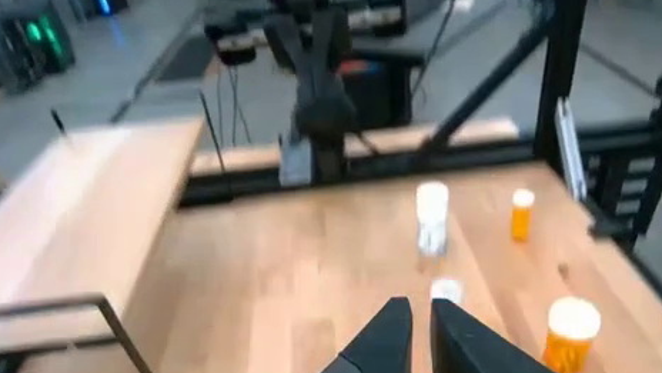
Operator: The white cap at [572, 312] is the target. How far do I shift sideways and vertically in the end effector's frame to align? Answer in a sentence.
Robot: To center the white cap at [572, 312] on the tool axis, the gripper moves 0.171 m right and 0.150 m down.
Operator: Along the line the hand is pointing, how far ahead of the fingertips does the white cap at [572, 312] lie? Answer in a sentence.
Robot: The white cap at [572, 312] lies ahead of the gripper tips, along the gripper axis, by 0.288 m.
